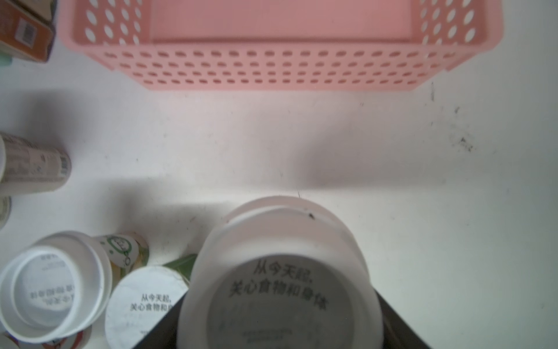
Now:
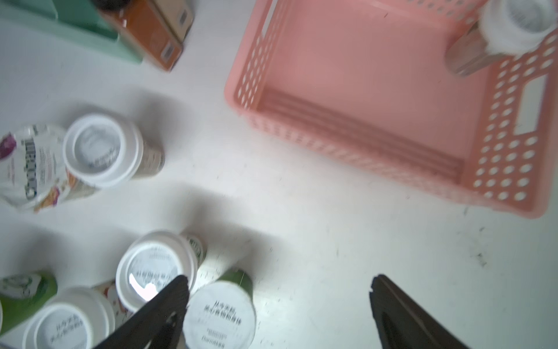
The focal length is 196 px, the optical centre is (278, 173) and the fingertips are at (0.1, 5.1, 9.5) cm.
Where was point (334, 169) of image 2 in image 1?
[269, 102]
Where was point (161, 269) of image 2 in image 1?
[62, 280]
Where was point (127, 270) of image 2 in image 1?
[14, 293]
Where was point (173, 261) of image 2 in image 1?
[67, 264]
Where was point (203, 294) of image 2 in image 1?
[123, 291]
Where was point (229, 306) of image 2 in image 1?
[160, 295]
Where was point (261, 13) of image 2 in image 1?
out of view
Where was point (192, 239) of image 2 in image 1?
[115, 237]
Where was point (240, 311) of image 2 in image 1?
[174, 294]
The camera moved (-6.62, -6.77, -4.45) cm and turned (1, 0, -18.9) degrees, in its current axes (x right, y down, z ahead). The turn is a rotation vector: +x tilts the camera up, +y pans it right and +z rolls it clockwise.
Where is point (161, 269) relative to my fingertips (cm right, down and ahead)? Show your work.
Match in image 1: (62, 280)
Lens distortion: small
Corrected for the turn = (62, 280) rotated by (-1, 0, 18.9) degrees = (37, 208)
Parallax in x = 37 - 161 = -124 px
Pixels from centre = 37 - 278 = -241 px
Depth = (focal length * move right - pixels from centre * move ahead) / parallax = (196 * (-6.62) - (-241) * (-4.45)) / (-124) = (-1297.52 - 1072.45) / (-124) = -2369.97 / (-124) = 19.1 cm
Right of the camera: about -11.5 cm
Down from the camera: about 8.8 cm
Offset = (right, down, depth) - fingertips = (-11.5, 8.8, 19.1) - (0.1, 5.1, 9.5) = (-11.6, 3.7, 9.6) cm
Between the fingers? no
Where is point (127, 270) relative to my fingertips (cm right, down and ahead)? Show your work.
Match in image 1: (14, 293)
Lens distortion: small
Corrected for the turn = (14, 293) rotated by (-1, 0, 18.9) degrees = (-13, 205)
Parallax in x = -13 - 127 = -140 px
Pixels from centre = -13 - 278 = -291 px
Depth = (focal length * move right - pixels from centre * move ahead) / parallax = (196 * (-6.62) - (-291) * (-4.45)) / (-140) = (-1297.52 - 1294.95) / (-140) = -2592.47 / (-140) = 18.5 cm
Right of the camera: about -14.3 cm
Down from the camera: about 8.6 cm
Offset = (right, down, depth) - fingertips = (-14.3, 8.6, 18.5) - (0.1, 5.1, 9.5) = (-14.4, 3.5, 9.0) cm
Between the fingers? no
